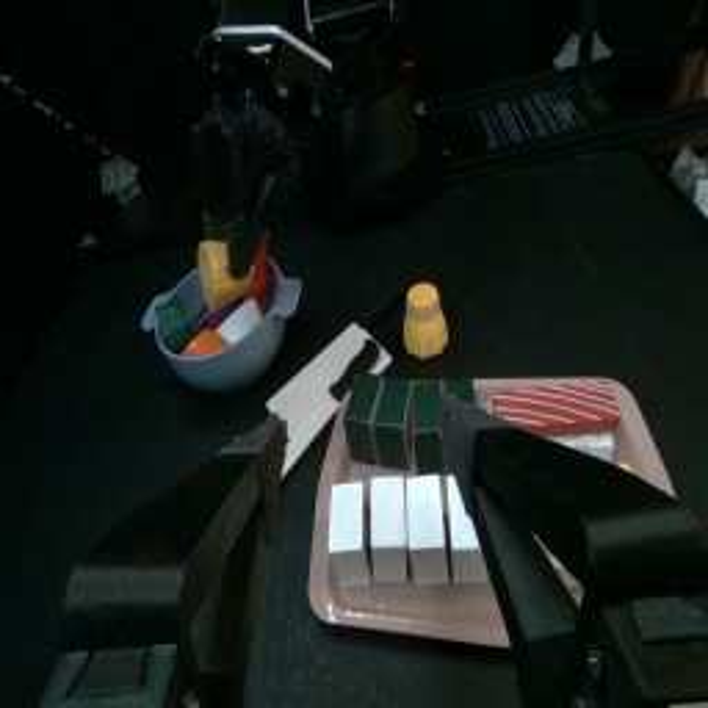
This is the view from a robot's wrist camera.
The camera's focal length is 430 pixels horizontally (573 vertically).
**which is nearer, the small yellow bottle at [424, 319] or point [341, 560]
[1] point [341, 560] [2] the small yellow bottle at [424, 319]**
1

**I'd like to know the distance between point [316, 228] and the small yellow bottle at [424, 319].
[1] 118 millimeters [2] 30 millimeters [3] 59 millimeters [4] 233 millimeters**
4

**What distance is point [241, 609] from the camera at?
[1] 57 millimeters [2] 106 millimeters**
2

